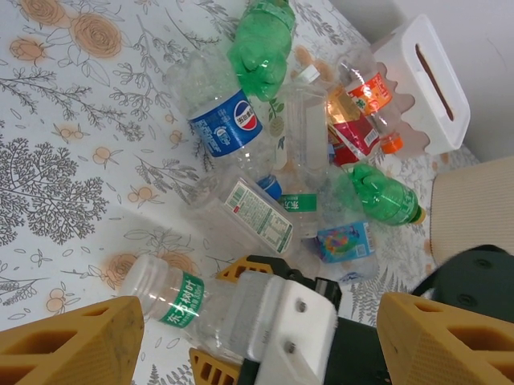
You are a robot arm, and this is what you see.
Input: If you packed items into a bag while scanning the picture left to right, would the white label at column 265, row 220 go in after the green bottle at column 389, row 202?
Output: no
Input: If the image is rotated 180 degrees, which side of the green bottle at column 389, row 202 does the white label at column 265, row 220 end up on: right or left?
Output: right
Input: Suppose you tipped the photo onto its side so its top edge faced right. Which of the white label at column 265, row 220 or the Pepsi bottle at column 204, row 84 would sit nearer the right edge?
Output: the Pepsi bottle
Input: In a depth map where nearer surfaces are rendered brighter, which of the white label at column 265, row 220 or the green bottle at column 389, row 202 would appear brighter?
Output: the white label
